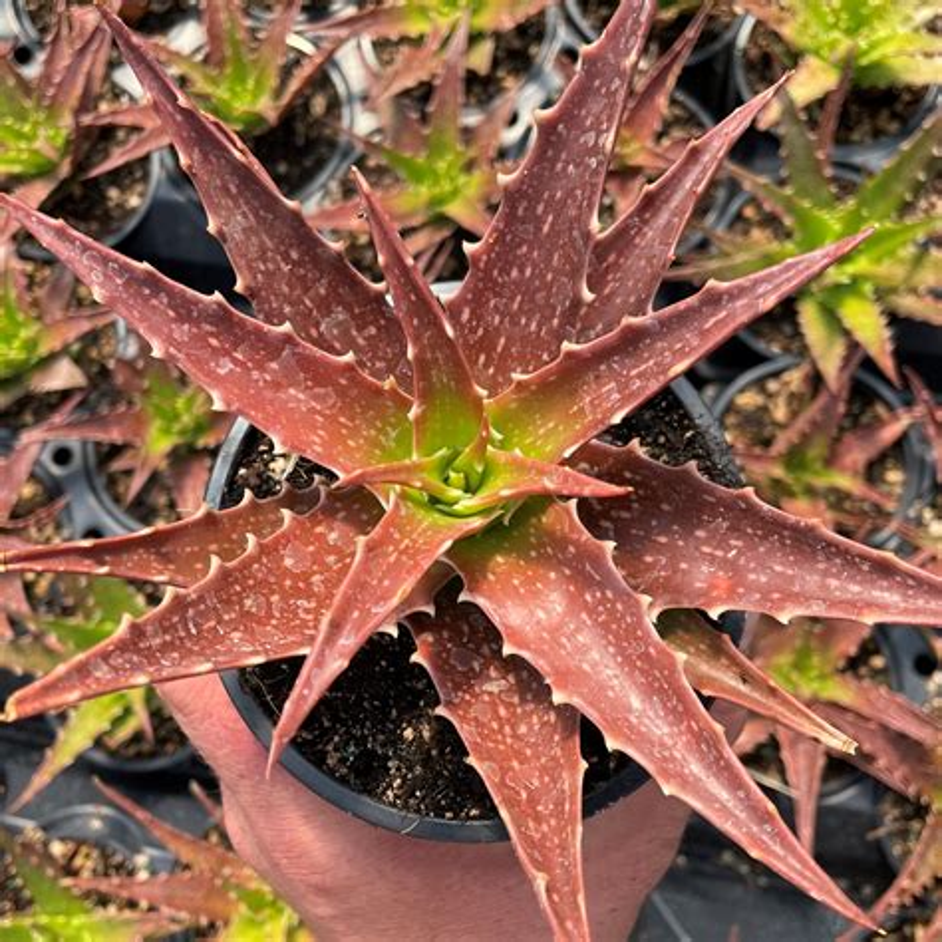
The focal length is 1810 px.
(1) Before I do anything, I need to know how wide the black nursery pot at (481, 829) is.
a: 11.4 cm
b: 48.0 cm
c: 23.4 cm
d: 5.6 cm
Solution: a
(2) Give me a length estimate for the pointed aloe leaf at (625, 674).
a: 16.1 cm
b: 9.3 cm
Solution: b
